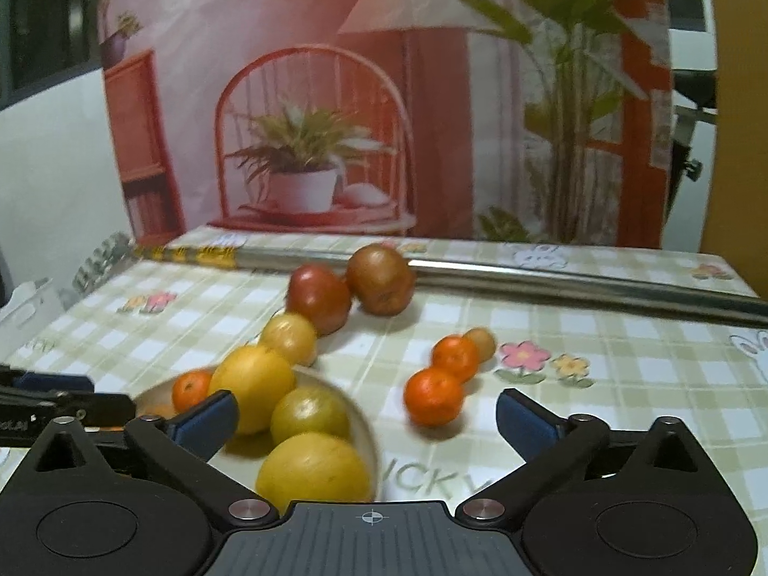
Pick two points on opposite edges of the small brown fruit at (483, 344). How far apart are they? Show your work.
True size ≈ 2.7 cm
Edges: (473, 328), (492, 357)
Size in pixels = sqrt((492 - 473)^2 + (357 - 328)^2) = 35 px
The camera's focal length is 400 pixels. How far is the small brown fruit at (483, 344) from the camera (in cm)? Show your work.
Distance from the camera = focal length * true size / size in pixels = 400 * 2.7 / 35 = 30.9 cm
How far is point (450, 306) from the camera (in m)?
0.38
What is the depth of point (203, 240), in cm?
64.4
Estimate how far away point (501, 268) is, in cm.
38.0
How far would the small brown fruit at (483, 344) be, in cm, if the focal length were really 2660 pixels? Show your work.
Distance from the camera = focal length * true size / size in pixels = 2660 * 2.7 / 35 = 205.2 cm
